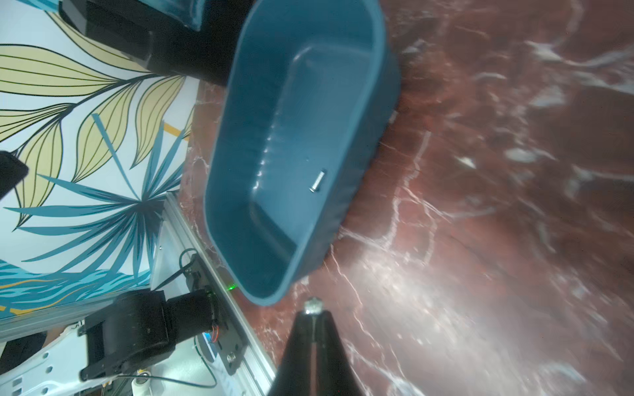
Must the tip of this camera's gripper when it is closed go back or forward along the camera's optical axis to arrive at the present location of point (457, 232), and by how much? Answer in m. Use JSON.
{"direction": "forward", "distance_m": 0.062}

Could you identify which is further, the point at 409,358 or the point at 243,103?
the point at 243,103

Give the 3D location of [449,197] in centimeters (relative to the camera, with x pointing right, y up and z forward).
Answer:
(9.9, -0.2, 16.1)

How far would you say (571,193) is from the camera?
4.84 inches

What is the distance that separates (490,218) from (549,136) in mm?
53

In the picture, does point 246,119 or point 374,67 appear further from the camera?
point 246,119

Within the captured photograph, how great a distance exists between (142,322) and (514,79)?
16.58 inches

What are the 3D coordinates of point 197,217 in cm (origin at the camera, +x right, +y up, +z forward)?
(-22.5, -4.2, 44.0)

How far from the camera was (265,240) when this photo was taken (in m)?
0.28

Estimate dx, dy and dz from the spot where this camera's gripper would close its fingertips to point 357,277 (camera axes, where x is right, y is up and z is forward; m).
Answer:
(0.042, -0.021, 0.114)

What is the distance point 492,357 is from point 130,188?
0.64 meters

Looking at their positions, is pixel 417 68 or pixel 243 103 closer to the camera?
pixel 417 68

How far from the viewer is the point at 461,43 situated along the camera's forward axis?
0.16 metres

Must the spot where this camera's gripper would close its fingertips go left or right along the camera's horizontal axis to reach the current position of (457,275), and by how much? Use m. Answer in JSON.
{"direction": "right", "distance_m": 0.102}

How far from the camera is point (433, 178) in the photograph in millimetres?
167

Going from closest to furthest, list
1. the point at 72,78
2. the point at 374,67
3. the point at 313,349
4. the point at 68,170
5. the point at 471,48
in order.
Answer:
the point at 313,349, the point at 374,67, the point at 471,48, the point at 72,78, the point at 68,170

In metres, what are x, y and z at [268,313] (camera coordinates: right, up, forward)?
(-0.057, -0.145, 0.294)

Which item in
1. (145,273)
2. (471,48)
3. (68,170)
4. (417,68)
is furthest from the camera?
(145,273)

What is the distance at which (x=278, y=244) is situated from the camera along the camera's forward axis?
27.3cm

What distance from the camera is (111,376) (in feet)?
0.88

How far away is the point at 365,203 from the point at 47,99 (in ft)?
1.71

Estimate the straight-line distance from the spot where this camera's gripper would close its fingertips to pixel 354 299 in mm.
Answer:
130

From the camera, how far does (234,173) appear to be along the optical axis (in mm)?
282

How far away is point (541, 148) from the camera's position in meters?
0.13

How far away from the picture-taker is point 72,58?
0.36 meters

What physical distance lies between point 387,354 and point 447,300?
0.07 metres

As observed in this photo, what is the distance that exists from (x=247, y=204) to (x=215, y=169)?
6.4 cm
